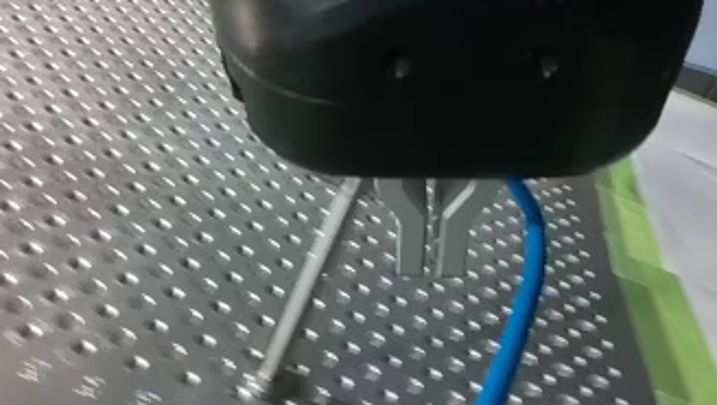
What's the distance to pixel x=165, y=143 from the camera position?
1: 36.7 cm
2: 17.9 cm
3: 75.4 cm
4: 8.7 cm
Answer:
1
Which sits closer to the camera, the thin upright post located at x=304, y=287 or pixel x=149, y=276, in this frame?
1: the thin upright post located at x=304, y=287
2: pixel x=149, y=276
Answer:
1
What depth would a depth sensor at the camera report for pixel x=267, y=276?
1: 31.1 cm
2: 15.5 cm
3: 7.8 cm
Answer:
1
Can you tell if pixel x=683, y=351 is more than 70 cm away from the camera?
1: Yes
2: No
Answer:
2
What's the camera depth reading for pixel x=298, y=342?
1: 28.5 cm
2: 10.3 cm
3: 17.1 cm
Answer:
1
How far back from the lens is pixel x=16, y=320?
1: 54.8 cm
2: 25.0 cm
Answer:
2
